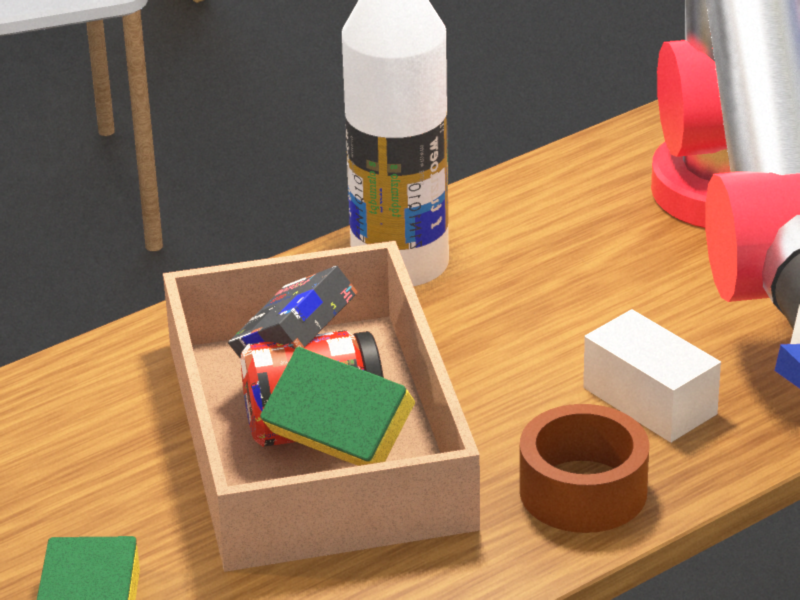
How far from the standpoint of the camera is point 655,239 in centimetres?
217.5

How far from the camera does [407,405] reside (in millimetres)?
1840

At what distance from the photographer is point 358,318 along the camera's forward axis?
6.807 ft

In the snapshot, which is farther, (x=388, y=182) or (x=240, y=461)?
(x=388, y=182)

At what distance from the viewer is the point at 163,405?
198.9cm

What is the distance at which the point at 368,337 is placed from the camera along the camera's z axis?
1921mm

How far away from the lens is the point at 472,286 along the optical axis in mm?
2121

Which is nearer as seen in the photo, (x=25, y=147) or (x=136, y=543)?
(x=136, y=543)

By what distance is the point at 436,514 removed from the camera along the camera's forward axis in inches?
72.11

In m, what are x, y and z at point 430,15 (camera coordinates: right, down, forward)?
(0.026, -0.238, 2.003)

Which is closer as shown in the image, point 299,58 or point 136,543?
point 136,543

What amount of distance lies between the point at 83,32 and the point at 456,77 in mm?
719

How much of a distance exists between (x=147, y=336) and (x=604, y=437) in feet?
1.39

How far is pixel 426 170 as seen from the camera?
2.06 metres

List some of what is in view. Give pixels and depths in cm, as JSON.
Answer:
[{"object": "box", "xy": [297, 311], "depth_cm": 190.7}, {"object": "sponge", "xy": [337, 408], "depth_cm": 183.6}]

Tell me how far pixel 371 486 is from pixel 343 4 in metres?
2.82

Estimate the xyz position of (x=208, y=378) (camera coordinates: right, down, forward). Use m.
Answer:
(-0.161, 0.066, 2.014)

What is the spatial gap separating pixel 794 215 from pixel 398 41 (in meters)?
0.36
